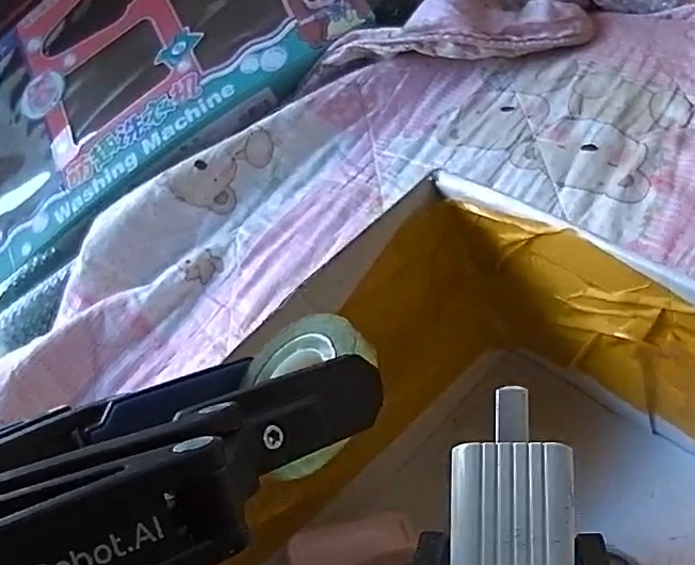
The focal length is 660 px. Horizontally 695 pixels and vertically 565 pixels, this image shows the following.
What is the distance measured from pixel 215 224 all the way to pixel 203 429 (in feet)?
1.380

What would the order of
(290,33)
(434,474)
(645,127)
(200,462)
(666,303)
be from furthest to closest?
(290,33), (645,127), (434,474), (666,303), (200,462)

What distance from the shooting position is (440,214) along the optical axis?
263mm

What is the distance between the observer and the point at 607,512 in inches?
9.99

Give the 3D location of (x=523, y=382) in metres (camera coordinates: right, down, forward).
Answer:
(0.086, 0.048, 0.310)

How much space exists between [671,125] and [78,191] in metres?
0.502

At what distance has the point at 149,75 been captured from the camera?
0.599 m

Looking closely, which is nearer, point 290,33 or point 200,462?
point 200,462

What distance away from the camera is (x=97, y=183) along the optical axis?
57.7cm

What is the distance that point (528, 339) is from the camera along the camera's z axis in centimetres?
30.1

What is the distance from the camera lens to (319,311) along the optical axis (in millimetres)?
252

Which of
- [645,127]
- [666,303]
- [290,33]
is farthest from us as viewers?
[290,33]

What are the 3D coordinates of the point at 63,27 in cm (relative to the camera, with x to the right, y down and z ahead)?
(-32.2, -28.3, 63.8)

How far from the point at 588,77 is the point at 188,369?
363mm

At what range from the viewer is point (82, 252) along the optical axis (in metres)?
0.528

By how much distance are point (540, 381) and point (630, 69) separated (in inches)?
11.31

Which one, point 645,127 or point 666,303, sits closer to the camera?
point 666,303

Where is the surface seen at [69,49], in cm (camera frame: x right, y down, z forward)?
(-30.6, -25.2, 63.2)

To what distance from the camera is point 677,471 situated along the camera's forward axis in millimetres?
250

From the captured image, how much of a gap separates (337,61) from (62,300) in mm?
307

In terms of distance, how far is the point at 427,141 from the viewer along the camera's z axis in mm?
491

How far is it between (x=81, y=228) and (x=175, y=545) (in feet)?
1.738

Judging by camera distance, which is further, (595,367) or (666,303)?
(595,367)
